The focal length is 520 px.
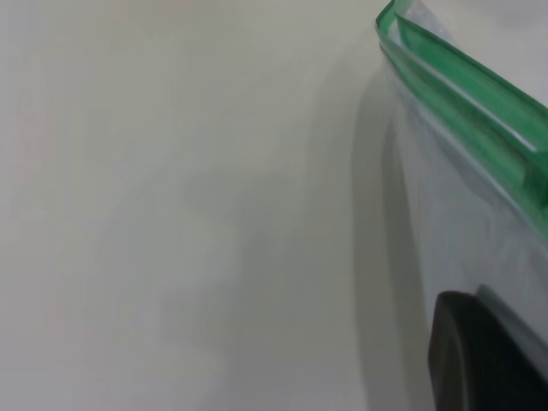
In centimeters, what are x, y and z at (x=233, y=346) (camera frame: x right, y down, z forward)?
(-2.4, 6.9, 26.9)

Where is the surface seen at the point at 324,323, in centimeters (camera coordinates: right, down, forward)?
(2.3, 5.8, 27.1)

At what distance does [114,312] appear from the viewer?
28.2 cm

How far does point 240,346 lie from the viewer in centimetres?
27.0

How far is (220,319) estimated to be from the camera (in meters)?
0.277

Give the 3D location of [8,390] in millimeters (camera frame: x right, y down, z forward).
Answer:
(-137, 90, 268)

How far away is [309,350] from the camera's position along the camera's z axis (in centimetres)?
26.4

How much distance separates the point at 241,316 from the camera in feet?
0.909

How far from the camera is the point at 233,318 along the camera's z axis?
0.910 ft

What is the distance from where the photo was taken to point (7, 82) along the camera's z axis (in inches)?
14.39

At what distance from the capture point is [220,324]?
277 mm

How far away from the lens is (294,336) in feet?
0.879
